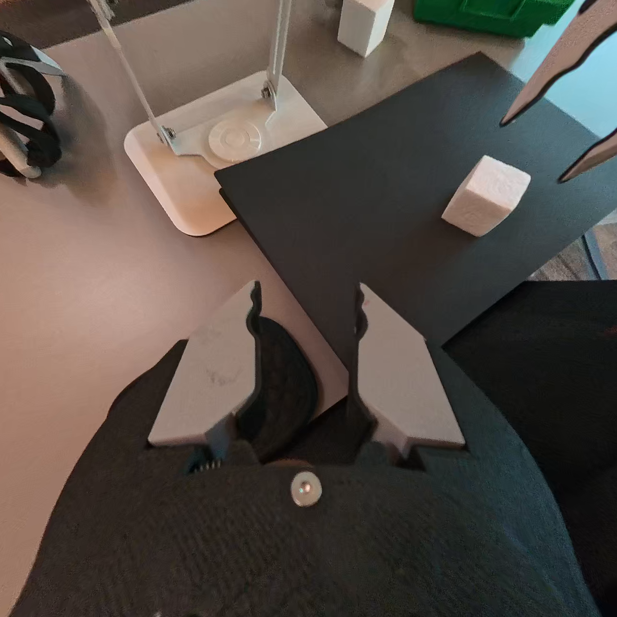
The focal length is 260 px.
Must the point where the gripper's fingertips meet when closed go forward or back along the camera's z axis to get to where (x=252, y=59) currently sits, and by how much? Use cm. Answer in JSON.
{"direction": "forward", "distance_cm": 20.2}

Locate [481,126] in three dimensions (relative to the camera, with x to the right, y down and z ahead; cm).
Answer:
(22.5, -23.7, 33.7)

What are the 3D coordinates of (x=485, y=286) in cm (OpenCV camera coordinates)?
(18.6, -2.3, 27.2)

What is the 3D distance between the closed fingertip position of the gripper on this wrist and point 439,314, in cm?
17.4

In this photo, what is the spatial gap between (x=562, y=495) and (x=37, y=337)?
0.406m

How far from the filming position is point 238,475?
0.052 metres

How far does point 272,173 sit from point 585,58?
260 millimetres

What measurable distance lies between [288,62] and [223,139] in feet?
0.539

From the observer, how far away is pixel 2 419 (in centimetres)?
23.5

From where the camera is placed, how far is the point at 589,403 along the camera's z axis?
143 millimetres

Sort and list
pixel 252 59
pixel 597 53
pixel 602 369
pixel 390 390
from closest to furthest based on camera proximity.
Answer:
pixel 390 390 → pixel 602 369 → pixel 252 59 → pixel 597 53

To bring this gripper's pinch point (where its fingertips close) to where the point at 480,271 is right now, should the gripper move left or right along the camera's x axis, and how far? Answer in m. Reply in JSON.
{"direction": "right", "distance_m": 0.185}

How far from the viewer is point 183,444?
6.1 cm

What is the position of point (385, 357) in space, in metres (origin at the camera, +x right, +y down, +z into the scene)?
(0.025, 0.016, 0.085)

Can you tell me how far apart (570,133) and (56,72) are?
0.646m

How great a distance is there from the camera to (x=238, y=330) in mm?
96

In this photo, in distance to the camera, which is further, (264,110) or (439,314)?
(264,110)

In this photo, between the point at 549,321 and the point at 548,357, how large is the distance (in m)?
0.052

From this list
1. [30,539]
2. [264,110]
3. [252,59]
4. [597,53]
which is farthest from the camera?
[597,53]

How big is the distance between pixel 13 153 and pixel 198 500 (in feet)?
1.320

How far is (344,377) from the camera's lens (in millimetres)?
266

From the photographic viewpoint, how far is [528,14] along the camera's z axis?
363mm

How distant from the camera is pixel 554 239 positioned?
0.289 meters

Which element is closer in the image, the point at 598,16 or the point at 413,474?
the point at 413,474

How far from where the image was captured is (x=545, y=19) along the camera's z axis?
0.365m

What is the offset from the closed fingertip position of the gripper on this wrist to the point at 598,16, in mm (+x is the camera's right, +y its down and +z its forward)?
(183, -169, 11)

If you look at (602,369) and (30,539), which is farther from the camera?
(30,539)
